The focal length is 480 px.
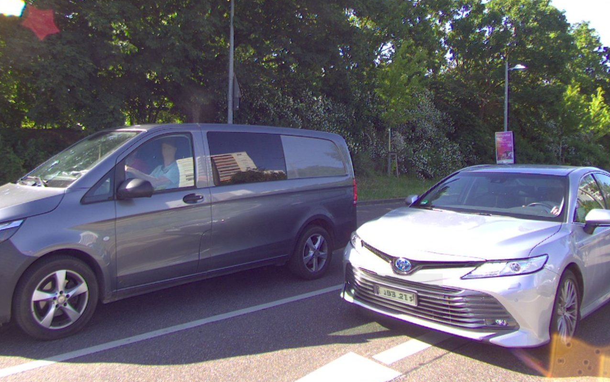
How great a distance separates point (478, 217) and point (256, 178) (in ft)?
7.30

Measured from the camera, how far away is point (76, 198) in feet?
12.8

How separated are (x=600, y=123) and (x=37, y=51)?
48.6m

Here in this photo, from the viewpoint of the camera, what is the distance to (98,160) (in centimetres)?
414

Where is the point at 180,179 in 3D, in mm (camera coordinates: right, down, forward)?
(-1311, -112, 4911)

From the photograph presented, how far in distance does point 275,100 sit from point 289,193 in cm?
1474

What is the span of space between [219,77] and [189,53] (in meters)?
1.26

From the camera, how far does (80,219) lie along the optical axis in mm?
3896

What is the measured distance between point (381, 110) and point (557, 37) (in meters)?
11.5

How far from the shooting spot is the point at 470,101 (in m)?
33.9

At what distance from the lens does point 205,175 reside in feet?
15.9

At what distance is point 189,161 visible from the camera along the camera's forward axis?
16.7 feet

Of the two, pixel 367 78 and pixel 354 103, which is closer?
pixel 354 103

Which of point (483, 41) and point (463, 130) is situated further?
point (463, 130)

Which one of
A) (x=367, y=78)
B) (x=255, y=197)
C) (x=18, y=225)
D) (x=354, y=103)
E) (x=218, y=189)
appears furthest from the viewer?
(x=367, y=78)

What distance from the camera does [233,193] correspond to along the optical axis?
5045 mm

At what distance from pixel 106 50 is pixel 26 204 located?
32.4 ft

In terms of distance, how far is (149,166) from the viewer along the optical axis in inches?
220

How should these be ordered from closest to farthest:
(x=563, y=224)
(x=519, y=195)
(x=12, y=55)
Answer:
(x=563, y=224) < (x=519, y=195) < (x=12, y=55)

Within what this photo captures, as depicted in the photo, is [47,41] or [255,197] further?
[47,41]

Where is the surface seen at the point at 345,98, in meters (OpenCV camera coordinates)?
(2.04, -4.67, 25.18)

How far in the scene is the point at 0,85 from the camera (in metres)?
16.8

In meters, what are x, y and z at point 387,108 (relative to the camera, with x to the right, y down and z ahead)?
(4.28, -4.21, 25.79)
